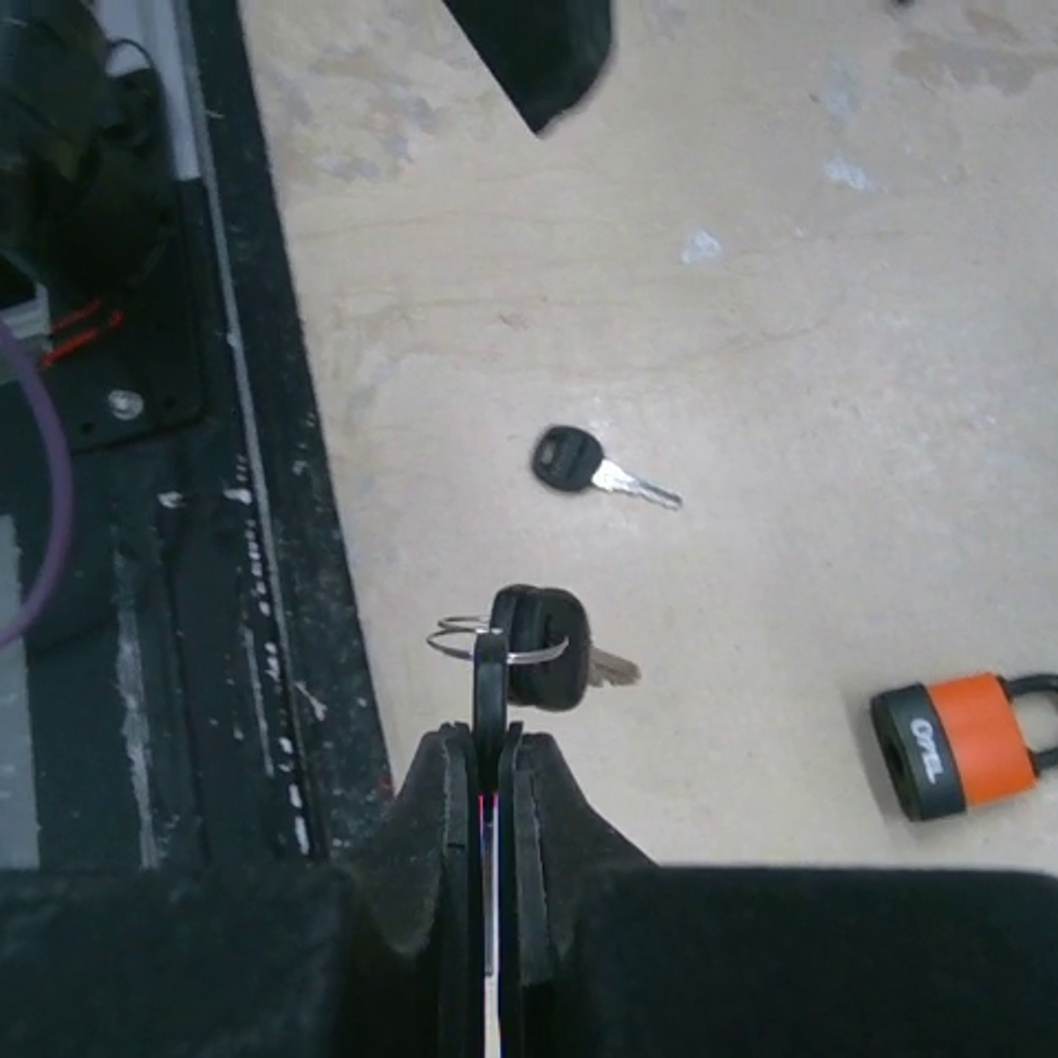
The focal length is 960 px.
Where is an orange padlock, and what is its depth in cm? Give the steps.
Location: (962, 761)
Endpoints: (973, 677), (1009, 796)
Span in pixels = sqrt((1009 - 973)^2 + (796 - 677)^2) = 124 px
True span: about 4.1 cm
Depth = focal length * true span / span in pixels = 960 * 4.1 / 124 = 31.7 cm
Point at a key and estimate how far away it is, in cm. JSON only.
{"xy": [571, 468], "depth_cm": 39.1}
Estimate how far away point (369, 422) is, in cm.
41.8
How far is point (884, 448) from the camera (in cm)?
37.7
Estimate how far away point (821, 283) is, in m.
0.400
